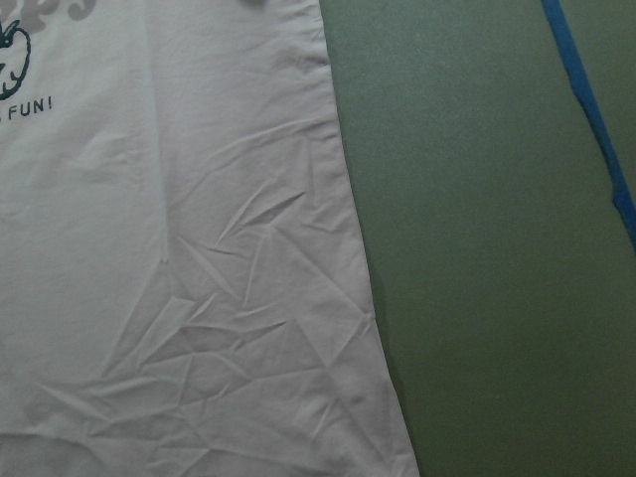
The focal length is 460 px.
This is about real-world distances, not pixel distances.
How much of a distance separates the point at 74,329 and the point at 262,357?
0.383 feet

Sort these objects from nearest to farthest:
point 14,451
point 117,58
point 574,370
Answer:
point 574,370 < point 14,451 < point 117,58

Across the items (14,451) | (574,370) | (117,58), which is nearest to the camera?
(574,370)

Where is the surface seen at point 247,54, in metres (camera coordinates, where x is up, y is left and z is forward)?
(0.118, 0.046, 0.296)

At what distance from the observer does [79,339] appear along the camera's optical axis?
0.886ft

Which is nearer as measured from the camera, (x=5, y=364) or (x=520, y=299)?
(x=520, y=299)

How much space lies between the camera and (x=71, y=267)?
0.281 metres

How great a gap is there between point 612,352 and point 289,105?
22.1cm

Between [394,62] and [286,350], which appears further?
[394,62]

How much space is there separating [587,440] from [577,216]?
111 millimetres

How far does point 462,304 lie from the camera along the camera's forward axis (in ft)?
0.793

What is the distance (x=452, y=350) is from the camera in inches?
9.35

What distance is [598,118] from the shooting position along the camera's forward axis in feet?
0.825

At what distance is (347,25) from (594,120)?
0.509 feet

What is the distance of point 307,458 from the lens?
0.774 ft

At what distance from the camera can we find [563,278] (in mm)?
237

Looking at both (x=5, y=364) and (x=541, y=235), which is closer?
(x=541, y=235)

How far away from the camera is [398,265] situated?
25.1 cm

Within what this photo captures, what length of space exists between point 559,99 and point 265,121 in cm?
17.0

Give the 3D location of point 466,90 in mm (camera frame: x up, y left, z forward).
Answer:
(85, -86, 267)

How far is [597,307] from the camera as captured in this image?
0.231 m

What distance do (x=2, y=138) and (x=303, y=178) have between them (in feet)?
0.694

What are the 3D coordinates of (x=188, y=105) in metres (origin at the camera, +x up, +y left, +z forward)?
(0.084, 0.084, 0.294)
